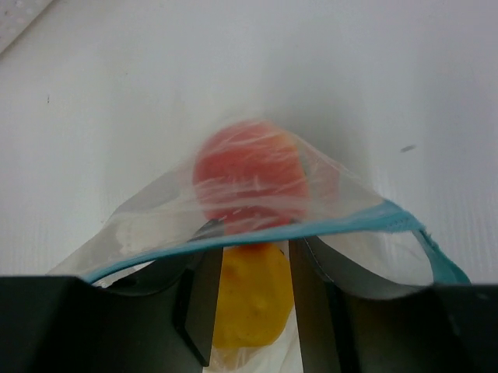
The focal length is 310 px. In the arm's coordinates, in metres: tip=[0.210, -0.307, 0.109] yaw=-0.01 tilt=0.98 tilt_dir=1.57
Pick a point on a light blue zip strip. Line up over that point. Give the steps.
Light blue zip strip: pixel (387, 217)
Spot straight below the gripper: (257, 223)
Offset right in the picture ≈ 0.102 m
Offset up in the picture ≈ 0.004 m
Picture right, in the arm's axes = (cos(yaw), sin(yaw)) = (cos(-0.01), sin(-0.01)) = (1.000, -0.010)
Picture up, in the arm's axes = (-sin(yaw), cos(yaw)) = (0.010, 1.000)
Move = offset right × picture right + offset up × picture up = 0.102 × (1.000, -0.010) + 0.004 × (0.010, 1.000) = (0.102, 0.003) m
Target = tip + move = (0.210, -0.307) + (0.102, 0.003) = (0.312, -0.304) m
Length of the move = √(0.102² + 0.003²) = 0.102 m
Lined up to begin with (within 0.02 m)? 0.102 ≥ 0.02, so no
